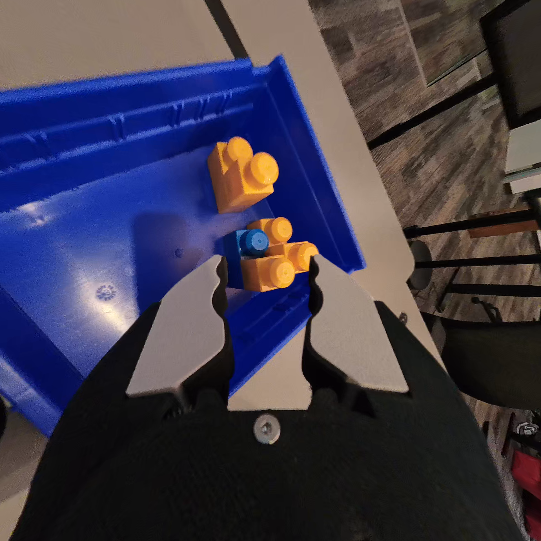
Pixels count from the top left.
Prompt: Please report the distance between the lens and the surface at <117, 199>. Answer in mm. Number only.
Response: 218

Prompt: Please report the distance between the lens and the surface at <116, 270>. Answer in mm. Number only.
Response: 217

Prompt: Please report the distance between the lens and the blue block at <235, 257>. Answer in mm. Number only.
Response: 244

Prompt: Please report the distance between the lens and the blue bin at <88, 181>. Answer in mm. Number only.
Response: 202

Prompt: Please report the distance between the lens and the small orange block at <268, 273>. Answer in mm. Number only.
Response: 202

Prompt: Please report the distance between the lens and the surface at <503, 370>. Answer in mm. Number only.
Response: 803

